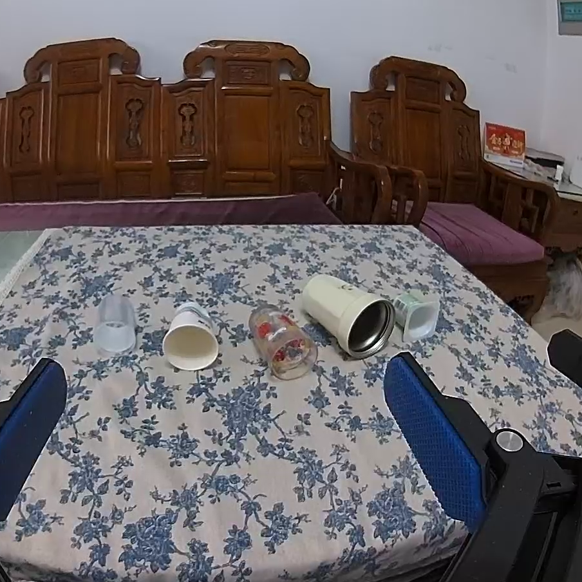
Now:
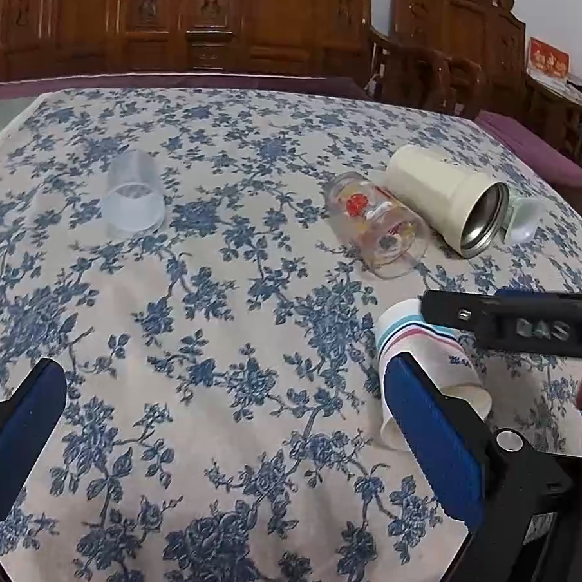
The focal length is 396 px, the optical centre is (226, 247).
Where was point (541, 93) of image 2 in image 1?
[497, 176]
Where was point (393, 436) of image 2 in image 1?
[273, 478]
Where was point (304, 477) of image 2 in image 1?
[208, 498]
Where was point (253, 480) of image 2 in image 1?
[177, 498]
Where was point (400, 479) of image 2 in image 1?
[273, 504]
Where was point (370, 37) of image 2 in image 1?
[330, 153]
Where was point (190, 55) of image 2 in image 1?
[172, 181]
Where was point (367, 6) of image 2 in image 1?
[328, 123]
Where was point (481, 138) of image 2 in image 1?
[416, 243]
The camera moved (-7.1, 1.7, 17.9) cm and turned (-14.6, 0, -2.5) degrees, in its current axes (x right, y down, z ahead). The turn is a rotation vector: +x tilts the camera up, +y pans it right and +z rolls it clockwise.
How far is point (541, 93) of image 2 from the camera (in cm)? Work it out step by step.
Match in image 1: (497, 176)
Lens distortion: too large to triangulate
Estimated depth: about 118.7 cm
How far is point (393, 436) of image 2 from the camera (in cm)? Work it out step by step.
Match in image 1: (273, 478)
Lens distortion: too large to triangulate
Estimated depth: about 22.1 cm
